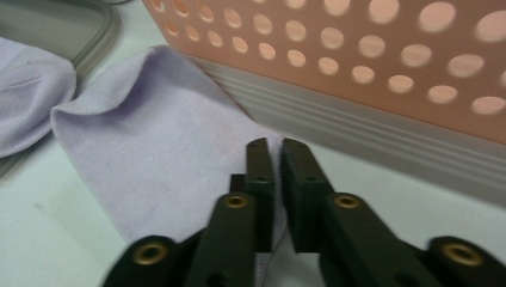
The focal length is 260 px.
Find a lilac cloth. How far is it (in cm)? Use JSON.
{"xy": [153, 132], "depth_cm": 12.5}
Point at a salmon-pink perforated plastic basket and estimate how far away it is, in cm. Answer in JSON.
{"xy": [402, 56], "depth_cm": 9.3}
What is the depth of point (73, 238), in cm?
11.9
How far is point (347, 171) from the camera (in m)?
0.114
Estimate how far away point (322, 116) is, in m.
0.128
